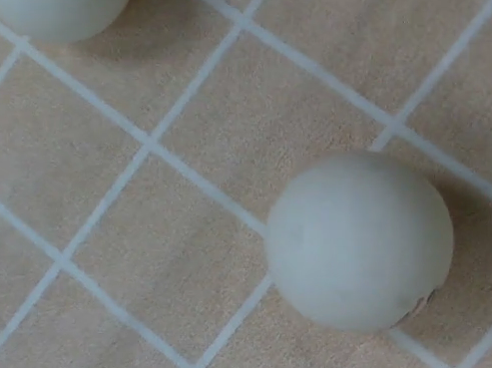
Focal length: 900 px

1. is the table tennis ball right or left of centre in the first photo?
Right
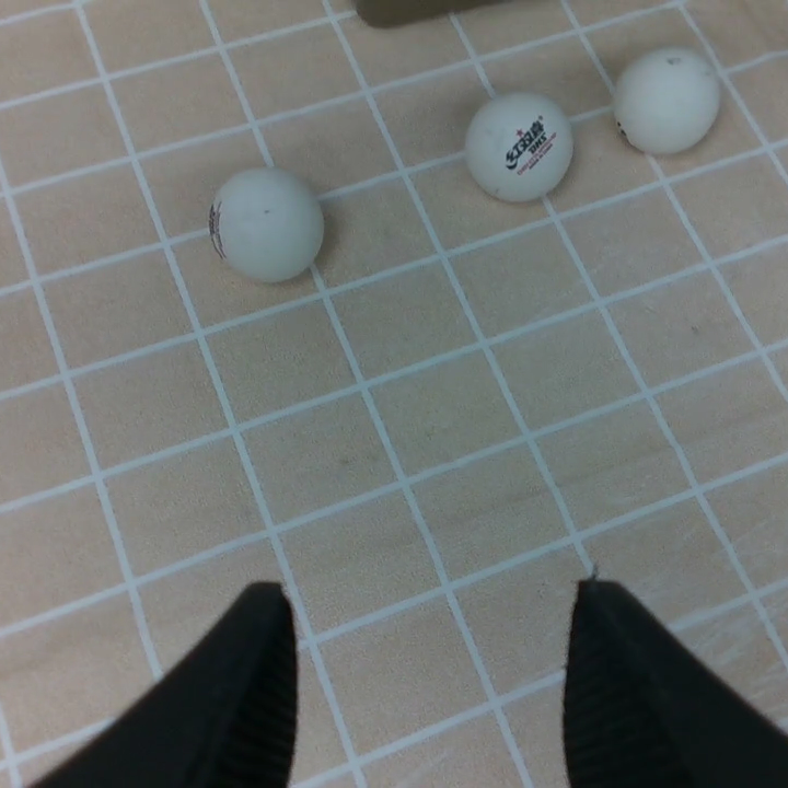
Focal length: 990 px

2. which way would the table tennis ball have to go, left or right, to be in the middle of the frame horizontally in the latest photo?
Left
